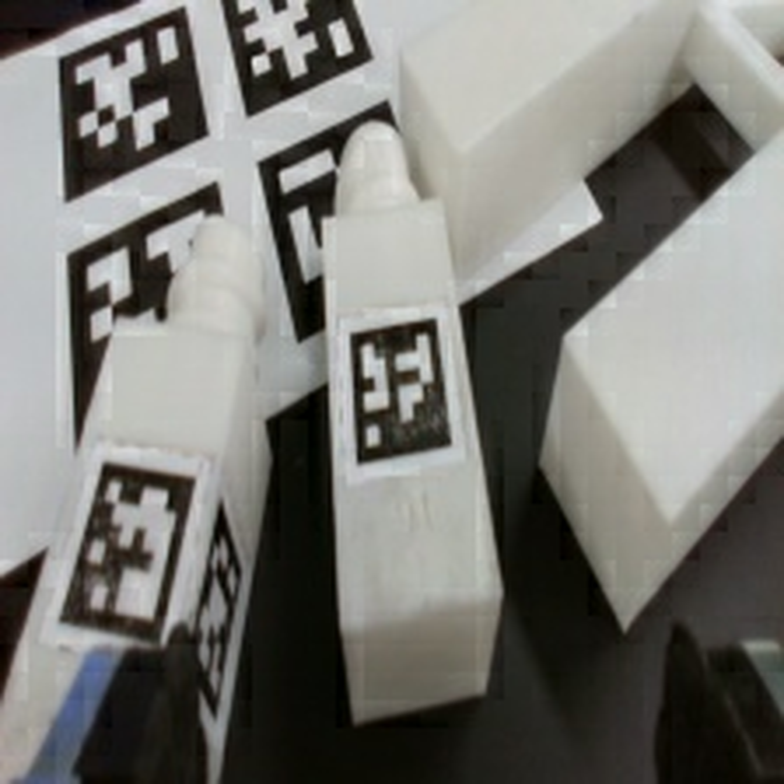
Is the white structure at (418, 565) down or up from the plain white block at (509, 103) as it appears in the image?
down
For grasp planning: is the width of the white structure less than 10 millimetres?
nope
